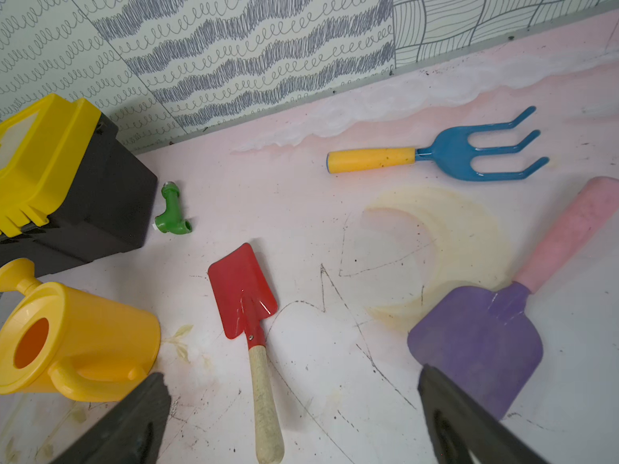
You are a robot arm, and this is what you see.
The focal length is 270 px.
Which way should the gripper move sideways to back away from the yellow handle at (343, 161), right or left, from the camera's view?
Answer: Left.
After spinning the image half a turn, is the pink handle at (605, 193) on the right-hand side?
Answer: No.
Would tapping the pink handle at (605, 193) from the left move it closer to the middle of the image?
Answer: No.
